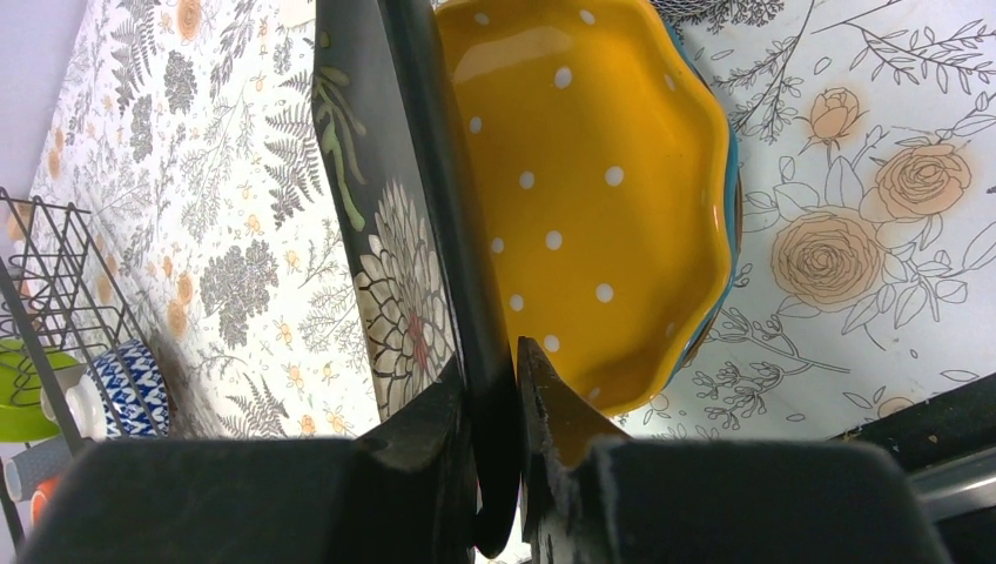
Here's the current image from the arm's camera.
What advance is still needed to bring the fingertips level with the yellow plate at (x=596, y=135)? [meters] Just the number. 0.096
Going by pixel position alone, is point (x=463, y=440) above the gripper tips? nope
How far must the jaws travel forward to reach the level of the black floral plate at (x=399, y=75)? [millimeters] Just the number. 26
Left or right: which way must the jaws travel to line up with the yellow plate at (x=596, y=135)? right
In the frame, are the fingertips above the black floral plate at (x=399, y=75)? nope
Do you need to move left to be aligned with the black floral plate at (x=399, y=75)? yep
